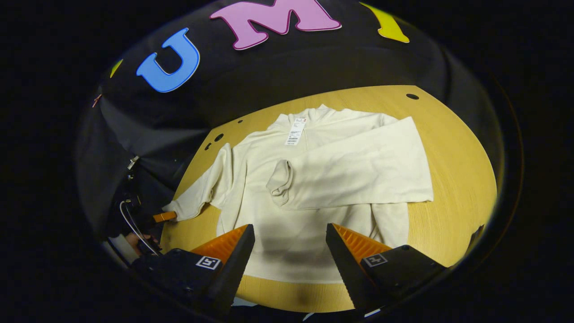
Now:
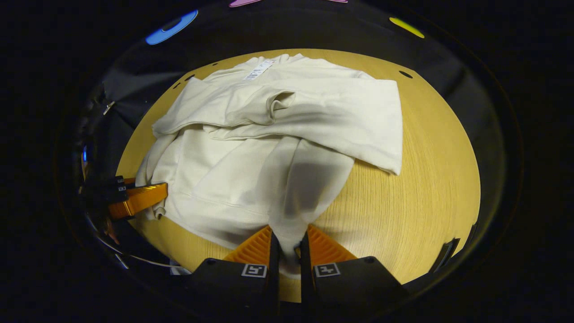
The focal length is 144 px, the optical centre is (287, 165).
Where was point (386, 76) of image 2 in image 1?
[400, 109]
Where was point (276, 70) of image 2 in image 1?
[313, 130]
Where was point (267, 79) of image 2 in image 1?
[311, 145]
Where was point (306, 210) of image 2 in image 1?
hidden
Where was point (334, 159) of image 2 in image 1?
[390, 209]
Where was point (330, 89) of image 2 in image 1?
[370, 147]
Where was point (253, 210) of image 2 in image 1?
hidden
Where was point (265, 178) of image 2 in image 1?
hidden
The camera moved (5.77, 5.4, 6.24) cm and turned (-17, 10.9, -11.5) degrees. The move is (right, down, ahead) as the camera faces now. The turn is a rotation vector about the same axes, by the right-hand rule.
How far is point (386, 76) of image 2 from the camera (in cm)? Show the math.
Match in image 1: (400, 109)
Lens distortion: too large to triangulate
Depth ≈ 25.5 cm
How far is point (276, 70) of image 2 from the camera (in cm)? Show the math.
Match in image 1: (313, 130)
Lens distortion: too large to triangulate
Depth ≈ 27.7 cm
